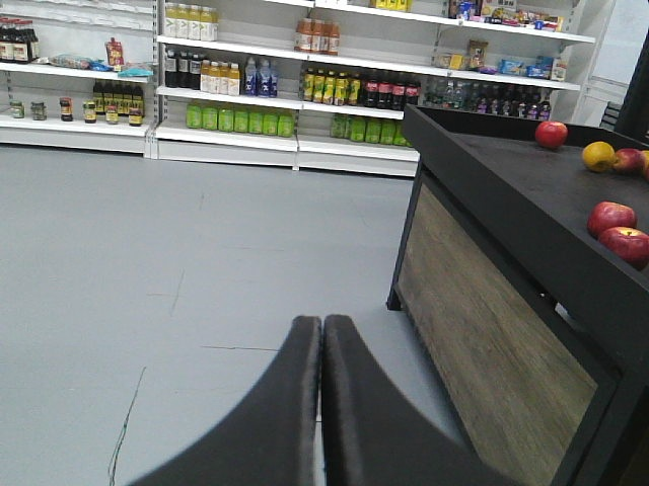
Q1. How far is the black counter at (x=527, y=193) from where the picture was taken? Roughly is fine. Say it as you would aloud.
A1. Three feet

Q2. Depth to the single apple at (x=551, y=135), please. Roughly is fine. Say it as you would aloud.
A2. Five feet

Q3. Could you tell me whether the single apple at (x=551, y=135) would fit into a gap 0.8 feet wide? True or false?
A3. True

